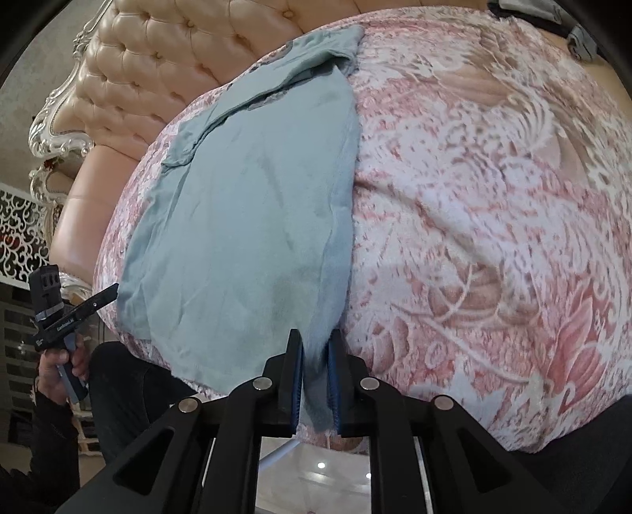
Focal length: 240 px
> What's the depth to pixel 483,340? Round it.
Somewhere near 0.10m.
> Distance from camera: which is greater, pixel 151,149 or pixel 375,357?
The more distant is pixel 151,149.
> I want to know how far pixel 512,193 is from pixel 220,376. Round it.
Straight line: 0.24m.
